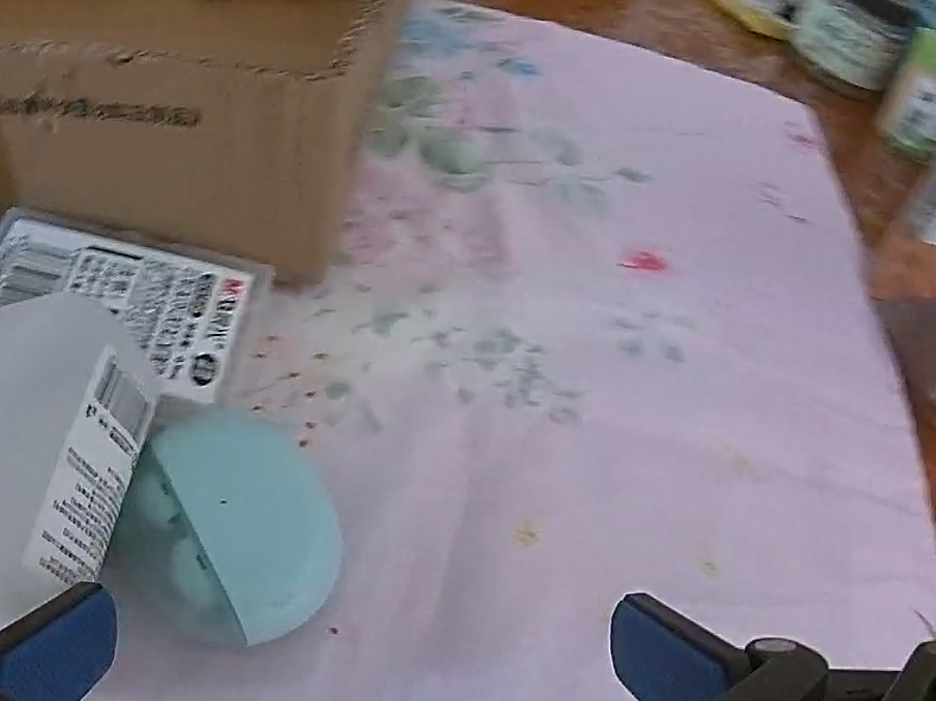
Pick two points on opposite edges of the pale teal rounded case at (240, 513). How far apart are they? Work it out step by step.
Physical span ≈ 5.3 cm
Opposite edges: (198, 635), (272, 424)
Apparent span = sqrt((272 - 198)^2 + (635 - 424)^2) = 224 px
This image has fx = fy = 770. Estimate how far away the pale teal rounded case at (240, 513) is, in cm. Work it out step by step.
Distance = focal length * physical span / apparent span = 770 * 5.3 / 224 = 18.2 cm
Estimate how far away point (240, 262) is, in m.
0.222
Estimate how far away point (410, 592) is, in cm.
18.5
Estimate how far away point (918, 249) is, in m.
0.259
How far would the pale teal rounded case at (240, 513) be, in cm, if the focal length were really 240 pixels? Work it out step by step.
Distance = focal length * physical span / apparent span = 240 * 5.3 / 224 = 5.7 cm
